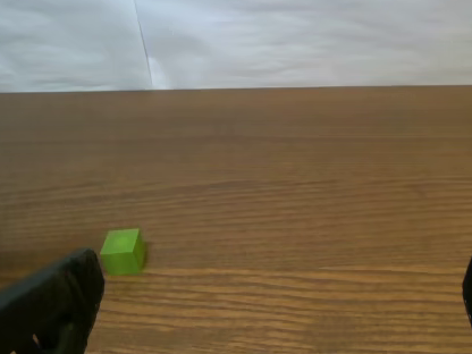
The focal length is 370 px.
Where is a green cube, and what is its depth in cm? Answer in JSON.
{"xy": [125, 247], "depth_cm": 29.8}
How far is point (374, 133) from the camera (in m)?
0.50
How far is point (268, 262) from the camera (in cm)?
31.8
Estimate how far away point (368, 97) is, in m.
0.60
